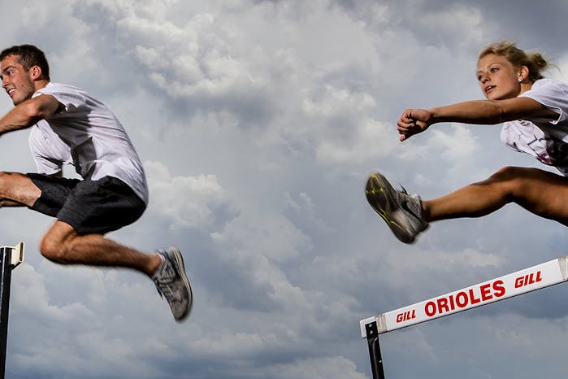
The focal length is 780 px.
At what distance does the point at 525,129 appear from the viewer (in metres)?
3.65

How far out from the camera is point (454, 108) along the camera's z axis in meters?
3.10

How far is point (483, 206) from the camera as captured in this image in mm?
3476

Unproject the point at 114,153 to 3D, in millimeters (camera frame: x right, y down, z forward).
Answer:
(-982, -209, 4658)

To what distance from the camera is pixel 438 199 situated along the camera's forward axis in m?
3.52

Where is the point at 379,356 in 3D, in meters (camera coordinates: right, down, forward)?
(0.53, 0.93, 4.30)

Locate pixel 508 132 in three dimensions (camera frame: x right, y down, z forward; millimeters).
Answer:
(1090, -278, 3737)

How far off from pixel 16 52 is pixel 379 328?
8.92 ft

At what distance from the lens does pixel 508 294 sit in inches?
128

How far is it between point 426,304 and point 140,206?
1.81 metres

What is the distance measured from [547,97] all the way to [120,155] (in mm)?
2485

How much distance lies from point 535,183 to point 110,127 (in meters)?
2.54

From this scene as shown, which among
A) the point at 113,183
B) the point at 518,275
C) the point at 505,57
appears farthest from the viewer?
the point at 113,183

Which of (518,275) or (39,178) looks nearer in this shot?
(518,275)

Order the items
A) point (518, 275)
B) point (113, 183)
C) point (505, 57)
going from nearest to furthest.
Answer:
point (518, 275)
point (505, 57)
point (113, 183)

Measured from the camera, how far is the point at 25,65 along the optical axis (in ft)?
16.0

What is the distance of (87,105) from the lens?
472cm

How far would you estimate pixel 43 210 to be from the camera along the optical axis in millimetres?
4686

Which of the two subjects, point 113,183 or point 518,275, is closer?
point 518,275

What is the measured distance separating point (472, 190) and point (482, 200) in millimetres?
67

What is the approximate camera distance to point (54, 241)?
4387 millimetres

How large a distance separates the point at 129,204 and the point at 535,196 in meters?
2.31

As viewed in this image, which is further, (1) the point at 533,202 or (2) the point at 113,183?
(2) the point at 113,183
